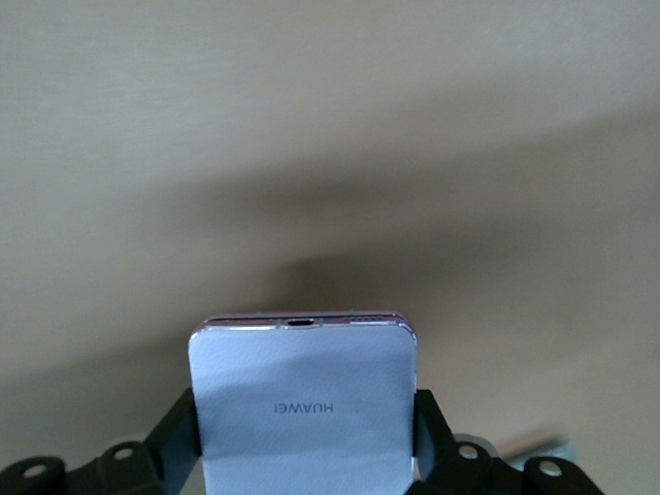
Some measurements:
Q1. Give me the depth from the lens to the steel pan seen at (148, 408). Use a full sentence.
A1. This photo doesn't show any steel pan.

